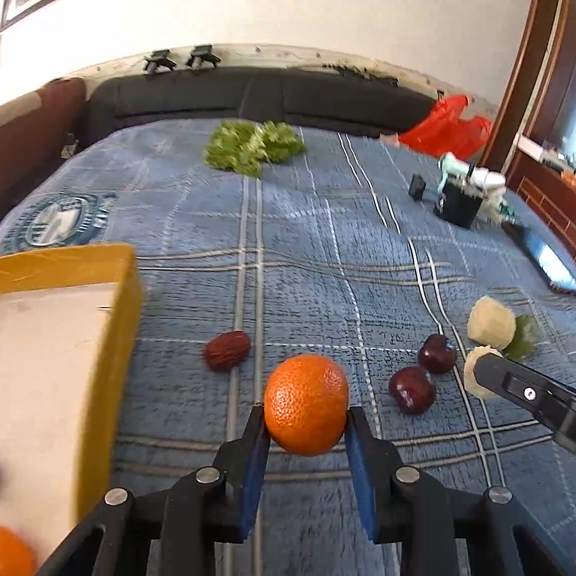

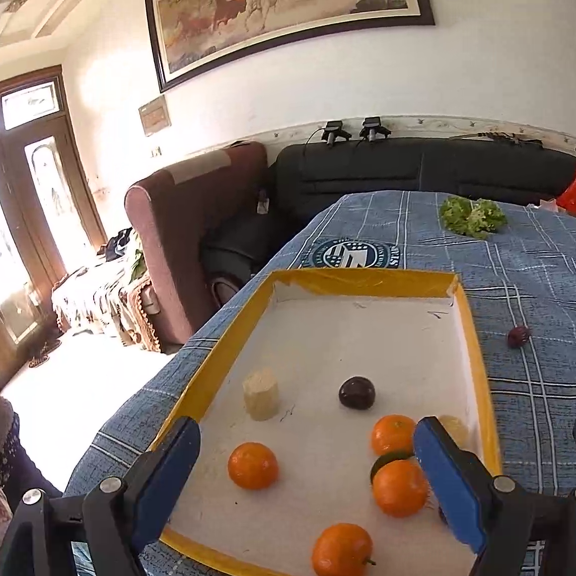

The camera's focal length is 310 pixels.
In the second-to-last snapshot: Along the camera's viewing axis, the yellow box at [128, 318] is 0.166 meters out.
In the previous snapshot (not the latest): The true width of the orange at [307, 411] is 0.029 meters.
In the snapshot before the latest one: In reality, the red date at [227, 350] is 0.021 meters wide.
